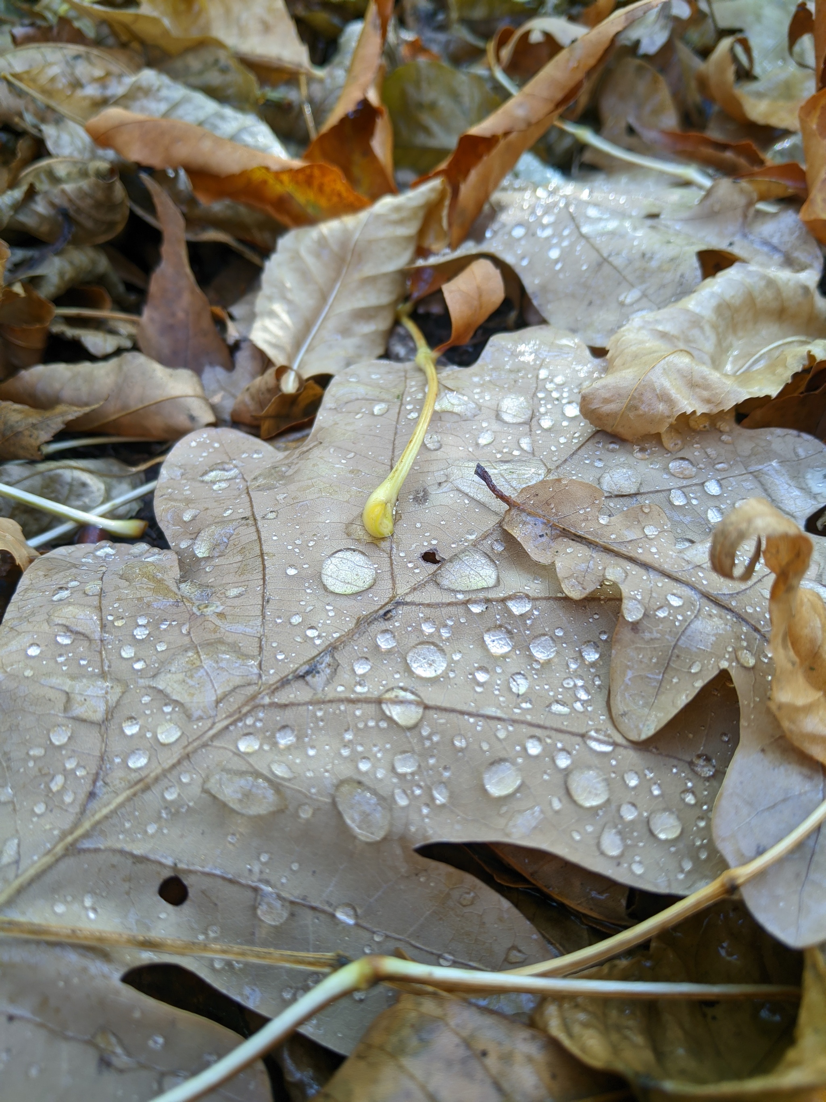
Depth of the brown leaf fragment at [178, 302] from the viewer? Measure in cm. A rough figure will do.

roughly 14 cm

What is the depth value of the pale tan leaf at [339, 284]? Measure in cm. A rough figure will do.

roughly 14 cm

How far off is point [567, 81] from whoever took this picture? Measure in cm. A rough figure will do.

roughly 14 cm

